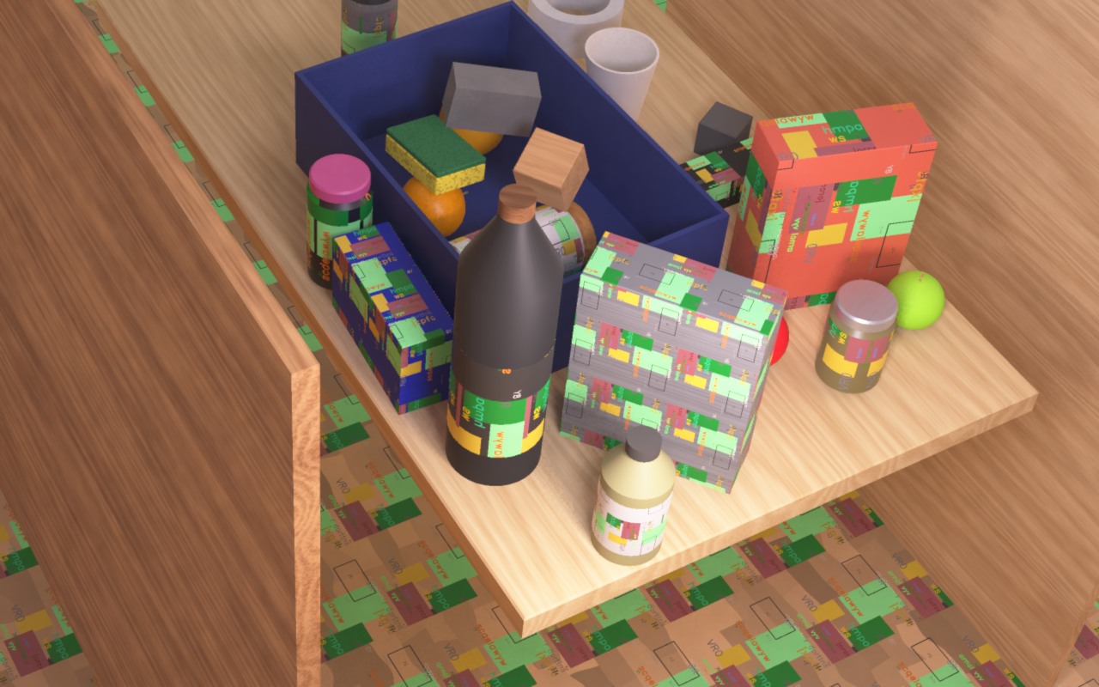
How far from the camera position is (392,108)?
201.7 centimetres

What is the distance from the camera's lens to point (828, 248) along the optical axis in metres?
1.855

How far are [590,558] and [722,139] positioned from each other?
1.831 ft

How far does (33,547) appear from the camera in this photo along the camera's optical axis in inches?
96.99

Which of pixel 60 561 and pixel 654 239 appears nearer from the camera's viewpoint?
pixel 654 239

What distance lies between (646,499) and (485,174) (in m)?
0.526

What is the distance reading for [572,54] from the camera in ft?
7.063

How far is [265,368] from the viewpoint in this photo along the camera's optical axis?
127.0 centimetres

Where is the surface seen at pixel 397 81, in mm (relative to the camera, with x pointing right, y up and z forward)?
(-158, 274, 1994)

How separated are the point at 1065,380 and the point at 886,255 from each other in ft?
1.409

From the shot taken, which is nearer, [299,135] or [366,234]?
[366,234]

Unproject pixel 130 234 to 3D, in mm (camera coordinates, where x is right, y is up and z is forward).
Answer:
(-322, 84, 1471)

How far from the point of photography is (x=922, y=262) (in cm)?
236.7

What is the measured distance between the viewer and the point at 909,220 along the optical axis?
1858 millimetres

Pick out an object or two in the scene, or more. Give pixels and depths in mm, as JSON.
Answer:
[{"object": "bottle", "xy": [633, 499], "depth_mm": 1604}]

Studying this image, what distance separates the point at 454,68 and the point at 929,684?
1.080 meters

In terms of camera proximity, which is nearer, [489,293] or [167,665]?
[489,293]

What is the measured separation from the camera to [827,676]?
2459 millimetres
